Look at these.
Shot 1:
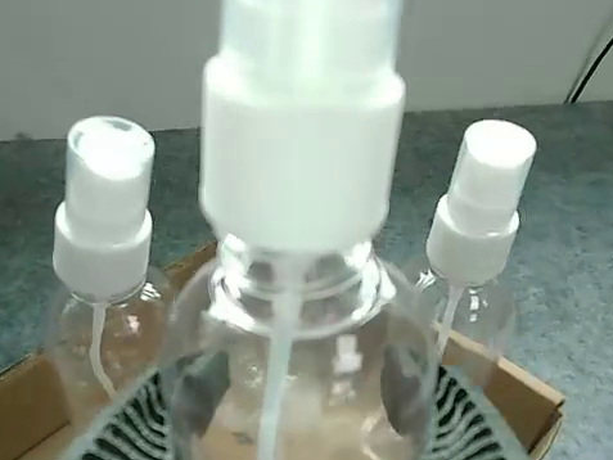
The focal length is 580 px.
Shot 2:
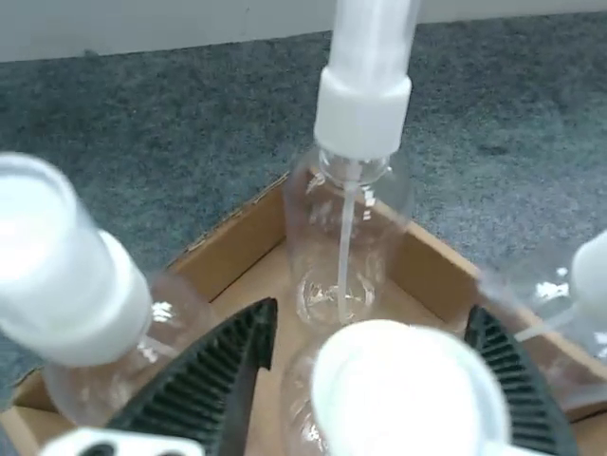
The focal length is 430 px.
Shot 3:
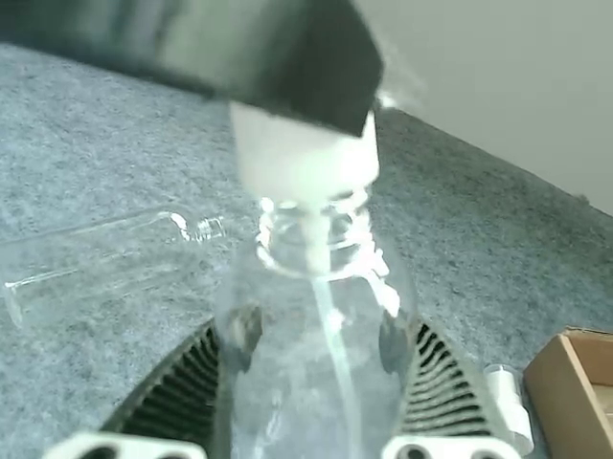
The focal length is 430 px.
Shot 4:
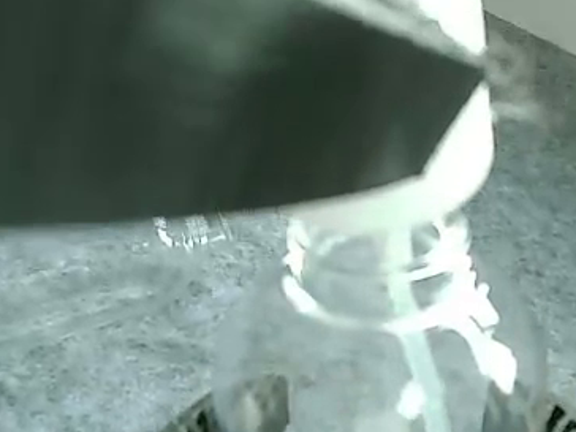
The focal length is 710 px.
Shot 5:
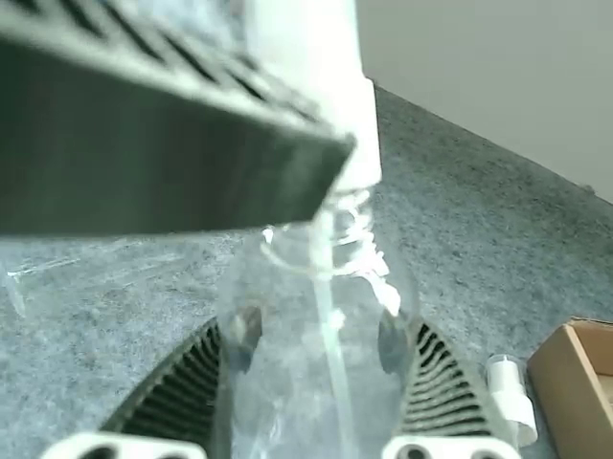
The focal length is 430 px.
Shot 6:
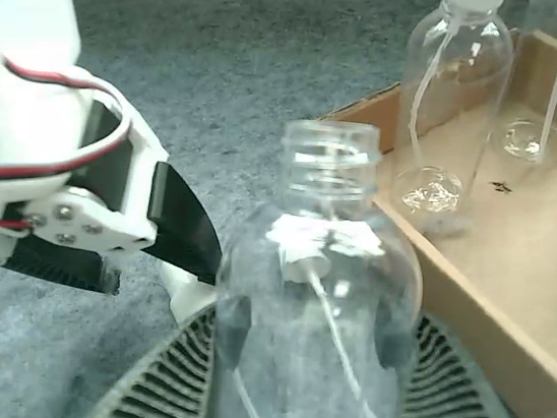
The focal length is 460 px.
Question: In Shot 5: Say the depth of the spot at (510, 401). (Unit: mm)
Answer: 220 millimeters

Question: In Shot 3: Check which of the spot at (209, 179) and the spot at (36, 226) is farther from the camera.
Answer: the spot at (209, 179)

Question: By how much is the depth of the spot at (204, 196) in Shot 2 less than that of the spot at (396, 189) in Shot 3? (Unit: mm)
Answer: 145 millimeters

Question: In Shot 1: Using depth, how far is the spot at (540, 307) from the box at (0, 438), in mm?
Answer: 249 millimeters

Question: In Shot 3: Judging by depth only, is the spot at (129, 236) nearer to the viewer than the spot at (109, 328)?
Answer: no

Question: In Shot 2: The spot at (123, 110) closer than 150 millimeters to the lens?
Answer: no

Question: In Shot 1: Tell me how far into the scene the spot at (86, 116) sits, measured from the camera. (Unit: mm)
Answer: 402 millimeters

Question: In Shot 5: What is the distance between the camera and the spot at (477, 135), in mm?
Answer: 470 millimeters

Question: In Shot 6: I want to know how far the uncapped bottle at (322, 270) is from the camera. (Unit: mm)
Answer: 90 millimeters

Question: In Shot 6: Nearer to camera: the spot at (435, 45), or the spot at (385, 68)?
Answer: the spot at (435, 45)

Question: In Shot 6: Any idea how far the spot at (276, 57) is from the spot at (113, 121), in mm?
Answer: 231 millimeters

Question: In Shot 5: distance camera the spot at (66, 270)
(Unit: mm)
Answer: 238 millimeters

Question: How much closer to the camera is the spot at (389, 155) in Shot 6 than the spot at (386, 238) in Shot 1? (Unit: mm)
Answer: 64 millimeters

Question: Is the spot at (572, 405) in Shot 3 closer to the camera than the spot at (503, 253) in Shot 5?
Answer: yes

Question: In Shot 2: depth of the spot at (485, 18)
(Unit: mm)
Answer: 337 millimeters

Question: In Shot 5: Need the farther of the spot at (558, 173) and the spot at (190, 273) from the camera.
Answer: the spot at (558, 173)

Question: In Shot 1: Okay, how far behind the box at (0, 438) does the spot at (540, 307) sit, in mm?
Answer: 93 millimeters

